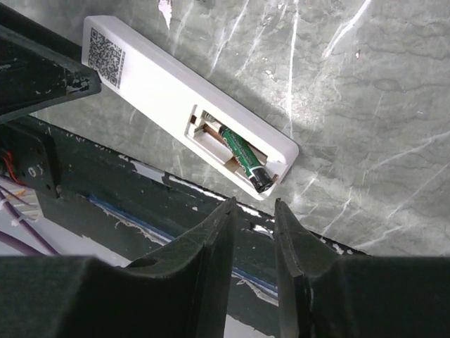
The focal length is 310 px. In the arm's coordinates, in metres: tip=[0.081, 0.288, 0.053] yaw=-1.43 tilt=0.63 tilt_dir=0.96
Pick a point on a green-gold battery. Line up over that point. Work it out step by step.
Green-gold battery: pixel (255, 172)
Where the gripper would land: (270, 191)
Offset right in the image ≈ -0.008 m
Offset up in the image ≈ 0.010 m
Image right, in the arm's axes = (cos(yaw), sin(yaw)) = (cos(-1.43), sin(-1.43)) = (0.140, -0.990)
Image up, in the arm's axes = (-sin(yaw), cos(yaw)) = (0.990, 0.140)
Move = offset right · image right + offset up · image up = -0.008 · (0.140, -0.990) + 0.010 · (0.990, 0.140) = (0.009, 0.009) m
Target = tip + move = (0.081, 0.288) + (0.009, 0.009) = (0.090, 0.297) m
Length of the move = √(0.009² + 0.009²) = 0.013 m
Already lined up (within 0.02 m)? 0.013 < 0.02, so yes
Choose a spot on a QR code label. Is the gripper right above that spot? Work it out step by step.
QR code label: pixel (106, 54)
Where the gripper would land: (270, 191)
Offset right in the image ≈ -0.111 m
Offset up in the image ≈ 0.064 m
Image right, in the arm's axes = (cos(yaw), sin(yaw)) = (cos(-1.43), sin(-1.43)) = (0.140, -0.990)
Image up, in the arm's axes = (-sin(yaw), cos(yaw)) = (0.990, 0.140)
Move = offset right · image right + offset up · image up = -0.111 · (0.140, -0.990) + 0.064 · (0.990, 0.140) = (0.048, 0.119) m
Target = tip + move = (0.081, 0.288) + (0.048, 0.119) = (0.129, 0.407) m
Length of the move = √(0.048² + 0.119²) = 0.128 m
Lined up (within 0.02 m)? 0.128 ≥ 0.02, so no
